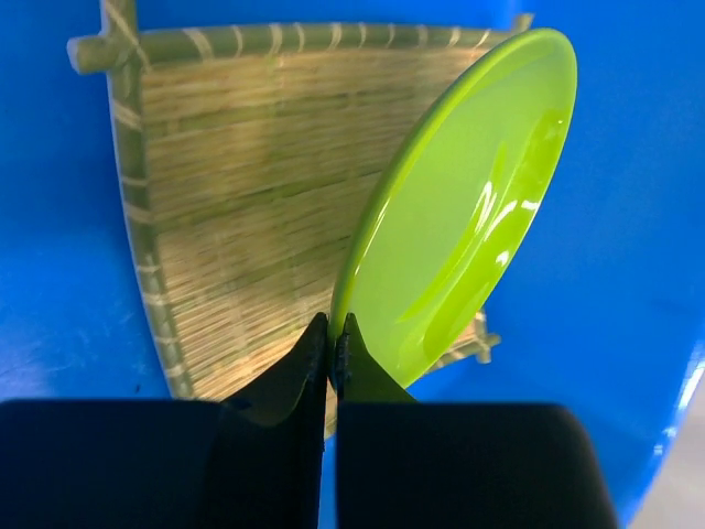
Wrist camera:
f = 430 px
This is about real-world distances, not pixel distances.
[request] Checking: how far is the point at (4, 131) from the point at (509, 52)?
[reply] roughly 0.154 metres
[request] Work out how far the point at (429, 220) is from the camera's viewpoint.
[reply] Maybe 0.179 metres.
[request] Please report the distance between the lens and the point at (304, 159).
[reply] Approximately 0.185 metres.
